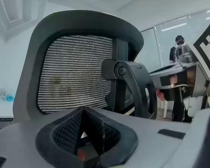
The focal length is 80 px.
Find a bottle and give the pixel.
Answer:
(3, 94)

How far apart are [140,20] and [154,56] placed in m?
1.197

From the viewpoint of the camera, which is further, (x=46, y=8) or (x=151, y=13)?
(x=151, y=13)

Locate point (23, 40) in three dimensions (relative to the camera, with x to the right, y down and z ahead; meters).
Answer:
(-1.165, -0.595, 0.723)

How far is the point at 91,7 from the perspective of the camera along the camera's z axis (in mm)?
1652

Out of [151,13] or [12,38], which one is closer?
[12,38]

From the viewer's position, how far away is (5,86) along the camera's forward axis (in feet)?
2.094

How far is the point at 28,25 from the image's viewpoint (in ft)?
2.372

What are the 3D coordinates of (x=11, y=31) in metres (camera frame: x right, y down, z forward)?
(-1.337, -0.712, 0.556)

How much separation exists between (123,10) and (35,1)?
111.87 inches

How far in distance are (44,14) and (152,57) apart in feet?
9.554

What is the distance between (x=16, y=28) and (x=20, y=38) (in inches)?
7.70

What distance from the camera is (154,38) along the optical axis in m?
2.182

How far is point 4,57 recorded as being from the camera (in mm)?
566

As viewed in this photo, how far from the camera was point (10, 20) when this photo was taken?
1.626ft

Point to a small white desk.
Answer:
(1,116)

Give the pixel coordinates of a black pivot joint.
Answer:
(129, 83)

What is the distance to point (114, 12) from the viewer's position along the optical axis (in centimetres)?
231.8

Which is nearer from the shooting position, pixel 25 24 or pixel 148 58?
pixel 25 24

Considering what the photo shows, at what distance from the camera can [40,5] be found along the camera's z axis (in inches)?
21.86
